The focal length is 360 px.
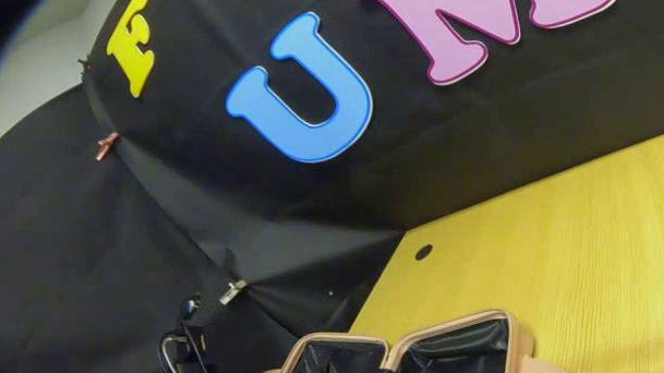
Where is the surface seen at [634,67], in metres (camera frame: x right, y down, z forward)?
(0.471, -0.264, 0.398)

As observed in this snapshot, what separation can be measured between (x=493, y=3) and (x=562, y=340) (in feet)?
1.95

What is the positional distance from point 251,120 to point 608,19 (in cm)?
77.3

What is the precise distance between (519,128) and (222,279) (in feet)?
2.89

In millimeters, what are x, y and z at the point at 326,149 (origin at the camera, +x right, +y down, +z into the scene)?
(-16, -94, 804)

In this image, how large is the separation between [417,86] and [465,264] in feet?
1.37

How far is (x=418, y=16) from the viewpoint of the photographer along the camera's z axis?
53.3 cm

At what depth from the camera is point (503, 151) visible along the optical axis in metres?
0.64

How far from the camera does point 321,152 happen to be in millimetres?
813

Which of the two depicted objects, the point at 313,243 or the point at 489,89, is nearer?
the point at 489,89

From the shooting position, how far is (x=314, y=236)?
1001mm

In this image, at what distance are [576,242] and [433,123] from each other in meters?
0.37

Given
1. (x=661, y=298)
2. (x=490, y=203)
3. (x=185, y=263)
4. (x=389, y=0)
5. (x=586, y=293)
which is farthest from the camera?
(x=185, y=263)

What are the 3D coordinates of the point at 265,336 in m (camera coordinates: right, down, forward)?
(-0.232, 0.477, 0.949)

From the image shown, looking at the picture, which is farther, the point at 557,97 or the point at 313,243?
the point at 313,243

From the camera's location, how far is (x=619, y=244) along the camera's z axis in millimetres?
370

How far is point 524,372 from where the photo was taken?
11.47 inches

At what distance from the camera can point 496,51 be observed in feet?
1.68

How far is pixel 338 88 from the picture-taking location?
0.69 m

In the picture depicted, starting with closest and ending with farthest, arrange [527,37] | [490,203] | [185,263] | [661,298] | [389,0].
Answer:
1. [661,298]
2. [527,37]
3. [389,0]
4. [490,203]
5. [185,263]

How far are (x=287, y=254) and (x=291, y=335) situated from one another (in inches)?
11.05

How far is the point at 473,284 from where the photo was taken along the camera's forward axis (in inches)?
22.96

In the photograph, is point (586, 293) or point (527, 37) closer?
point (586, 293)
